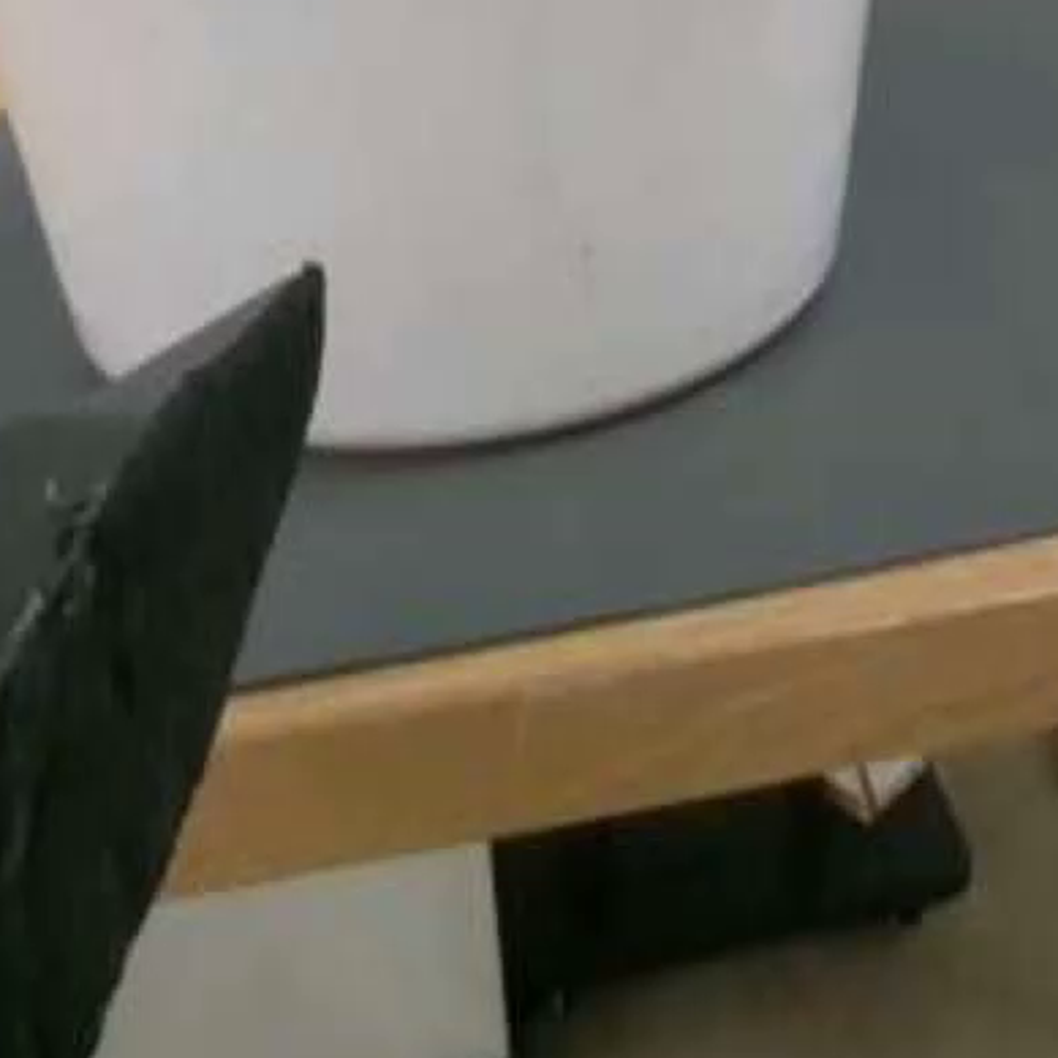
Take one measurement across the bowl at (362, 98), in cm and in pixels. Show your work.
Real size ≈ 18.4 cm
Opposite edges: (8, 115), (861, 75)
Size in pixels = √((861 - 8)² + (115 - 75)²) = 854 px
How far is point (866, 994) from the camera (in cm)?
120.6
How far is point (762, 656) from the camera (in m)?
0.244
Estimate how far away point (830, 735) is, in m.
0.254
